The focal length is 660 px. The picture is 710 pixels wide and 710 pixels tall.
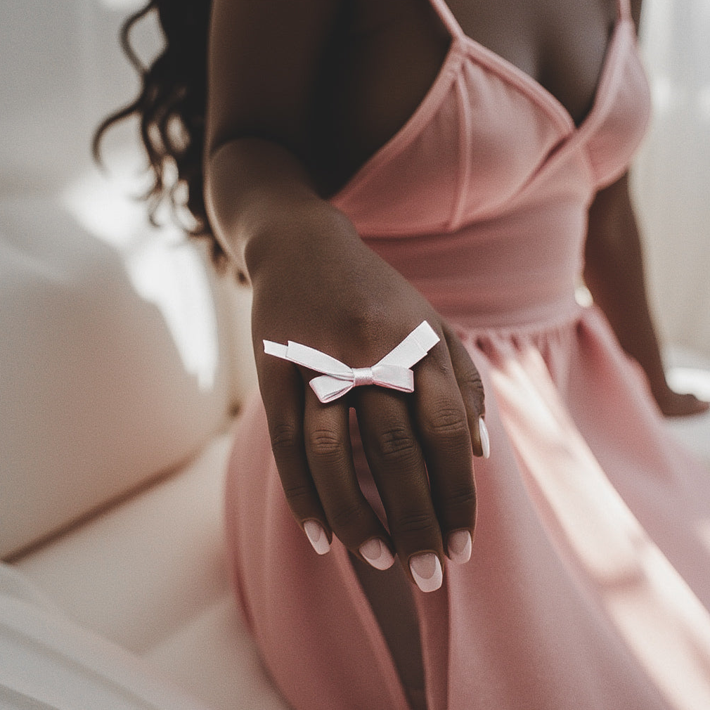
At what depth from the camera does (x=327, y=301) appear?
0.38 metres

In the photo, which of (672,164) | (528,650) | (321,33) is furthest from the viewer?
(672,164)

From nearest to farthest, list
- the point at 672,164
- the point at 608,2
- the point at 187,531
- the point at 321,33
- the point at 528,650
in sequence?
the point at 528,650 → the point at 321,33 → the point at 608,2 → the point at 187,531 → the point at 672,164

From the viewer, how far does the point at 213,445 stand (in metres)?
0.98

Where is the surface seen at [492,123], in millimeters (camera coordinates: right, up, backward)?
(114, 192, -547)

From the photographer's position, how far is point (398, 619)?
51 centimetres

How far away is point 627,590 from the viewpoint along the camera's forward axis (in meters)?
0.53

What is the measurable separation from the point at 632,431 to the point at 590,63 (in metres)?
0.37

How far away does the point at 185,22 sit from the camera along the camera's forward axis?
26.3 inches

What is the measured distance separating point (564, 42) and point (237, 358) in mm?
618

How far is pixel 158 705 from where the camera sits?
18.0 inches

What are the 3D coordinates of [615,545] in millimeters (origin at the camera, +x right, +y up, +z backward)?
(215, -157, -544)

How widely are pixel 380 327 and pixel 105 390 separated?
0.49 m

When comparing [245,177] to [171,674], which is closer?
[245,177]

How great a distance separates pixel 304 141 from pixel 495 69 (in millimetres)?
172

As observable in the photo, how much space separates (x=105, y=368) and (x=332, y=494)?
1.59 feet

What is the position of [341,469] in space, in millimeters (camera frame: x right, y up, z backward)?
(-7, -60, -345)

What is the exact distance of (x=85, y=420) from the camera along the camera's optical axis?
731mm

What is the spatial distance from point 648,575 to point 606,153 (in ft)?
1.27

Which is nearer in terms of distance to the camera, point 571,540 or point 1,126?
point 571,540

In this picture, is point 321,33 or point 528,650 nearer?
point 528,650

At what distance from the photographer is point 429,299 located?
2.07 ft

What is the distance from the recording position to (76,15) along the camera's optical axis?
740 millimetres
